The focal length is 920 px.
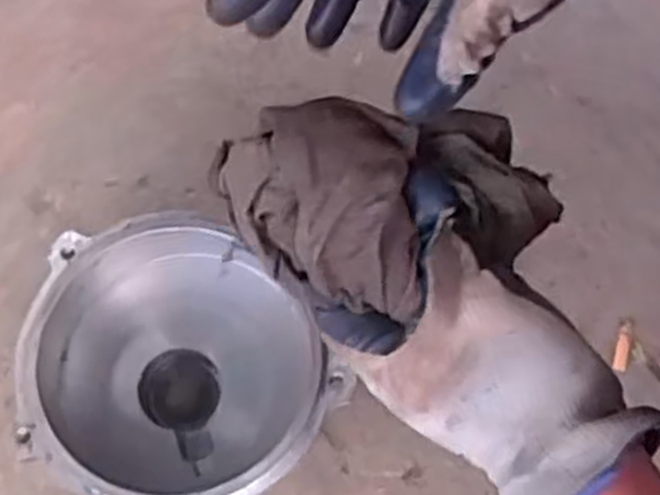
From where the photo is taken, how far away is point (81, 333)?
0.64 meters

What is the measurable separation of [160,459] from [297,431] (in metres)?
0.11

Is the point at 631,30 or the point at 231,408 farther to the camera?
the point at 631,30

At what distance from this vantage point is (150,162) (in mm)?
752

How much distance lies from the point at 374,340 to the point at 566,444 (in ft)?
0.31

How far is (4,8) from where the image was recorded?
80.2cm

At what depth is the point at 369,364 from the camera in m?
0.40

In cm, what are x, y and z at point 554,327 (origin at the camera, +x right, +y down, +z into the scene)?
(8.9, 3.2, 36.2)

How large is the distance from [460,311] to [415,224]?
0.05m

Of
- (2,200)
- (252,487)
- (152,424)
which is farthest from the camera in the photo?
(2,200)

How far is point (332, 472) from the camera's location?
0.68m

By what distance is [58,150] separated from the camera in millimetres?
749

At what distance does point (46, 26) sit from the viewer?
79.3 centimetres

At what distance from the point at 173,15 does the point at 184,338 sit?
0.978 feet

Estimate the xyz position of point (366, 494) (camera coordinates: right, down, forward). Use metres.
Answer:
(0.027, 0.179, 0.666)

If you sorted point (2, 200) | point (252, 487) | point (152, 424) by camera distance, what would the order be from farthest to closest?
point (2, 200) → point (152, 424) → point (252, 487)

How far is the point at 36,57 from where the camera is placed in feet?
2.57

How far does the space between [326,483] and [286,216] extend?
13.25 inches

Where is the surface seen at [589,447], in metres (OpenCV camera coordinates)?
(0.098, 0.075, 0.342)

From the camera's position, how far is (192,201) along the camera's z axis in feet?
2.40

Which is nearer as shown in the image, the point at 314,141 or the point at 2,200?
the point at 314,141

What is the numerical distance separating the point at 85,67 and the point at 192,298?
247mm

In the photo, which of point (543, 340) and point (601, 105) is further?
point (601, 105)
